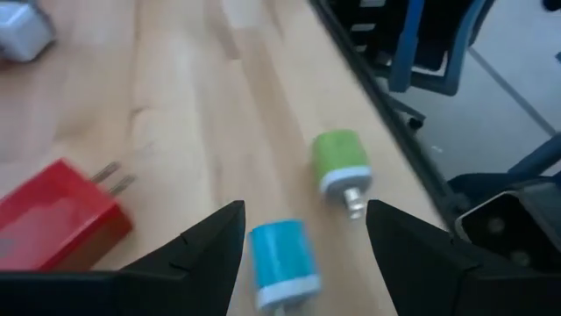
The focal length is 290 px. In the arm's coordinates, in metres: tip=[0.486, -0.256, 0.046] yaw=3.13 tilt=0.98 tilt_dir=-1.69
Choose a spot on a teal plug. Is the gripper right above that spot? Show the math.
Teal plug: at (282, 258)
Spot straight below the gripper: (294, 239)
Gap right in the image ≈ -0.006 m
Gap up in the image ≈ -0.009 m
Image right, in the arm's axes = (cos(yaw), sin(yaw)) = (cos(3.13), sin(3.13)) = (-1.000, 0.012)
Image up, in the arm's axes = (-sin(yaw), cos(yaw)) = (-0.012, -1.000)
Move = gap right * image right + gap up * image up = -0.006 * (-1.000, 0.012) + (-0.009) * (-0.012, -1.000) = (0.006, 0.009) m
New position = tip + move = (0.486, -0.256) + (0.006, 0.009) = (0.492, -0.247) m
Distance to move = sqrt(0.006^2 + 0.009^2) = 0.011 m
Lined up (within 0.02 m)? 0.011 < 0.02, so yes
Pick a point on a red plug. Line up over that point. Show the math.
Red plug: at (57, 215)
Spot straight below the gripper: (294, 239)
Gap right in the image ≈ -0.108 m
Gap up in the image ≈ 0.006 m
Image right, in the arm's axes = (cos(yaw), sin(yaw)) = (cos(3.13), sin(3.13)) = (-1.000, 0.012)
Image up, in the arm's axes = (-sin(yaw), cos(yaw)) = (-0.012, -1.000)
Move = gap right * image right + gap up * image up = -0.108 * (-1.000, 0.012) + 0.006 * (-0.012, -1.000) = (0.108, -0.007) m
New position = tip + move = (0.486, -0.256) + (0.108, -0.007) = (0.594, -0.263) m
Distance to move = sqrt(0.108^2 + (-0.007)^2) = 0.108 m
Already lined up (within 0.02 m)? 0.108 >= 0.02, so no
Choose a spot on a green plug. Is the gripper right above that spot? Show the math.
Green plug: at (341, 167)
Spot straight below the gripper: (294, 239)
Gap right in the image ≈ 0.028 m
Gap up in the image ≈ 0.042 m
Image right, in the arm's axes = (cos(yaw), sin(yaw)) = (cos(3.13), sin(3.13)) = (-1.000, 0.012)
Image up, in the arm's axes = (-sin(yaw), cos(yaw)) = (-0.012, -1.000)
Move = gap right * image right + gap up * image up = 0.028 * (-1.000, 0.012) + 0.042 * (-0.012, -1.000) = (-0.029, -0.042) m
New position = tip + move = (0.486, -0.256) + (-0.029, -0.042) = (0.457, -0.298) m
Distance to move = sqrt((-0.029)^2 + (-0.042)^2) = 0.051 m
Lined up (within 0.02 m)? 0.051 >= 0.02, so no
